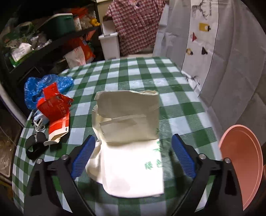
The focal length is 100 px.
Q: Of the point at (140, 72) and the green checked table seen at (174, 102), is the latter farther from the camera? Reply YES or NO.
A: NO.
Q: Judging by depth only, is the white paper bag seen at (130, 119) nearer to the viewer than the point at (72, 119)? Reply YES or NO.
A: YES.
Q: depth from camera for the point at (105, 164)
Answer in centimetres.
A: About 11.3 centimetres.
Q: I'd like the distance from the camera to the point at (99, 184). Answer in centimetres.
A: About 9.7 centimetres.
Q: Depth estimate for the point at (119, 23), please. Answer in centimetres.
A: About 76.3 centimetres.
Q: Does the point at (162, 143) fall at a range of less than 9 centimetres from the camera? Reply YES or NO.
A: NO.
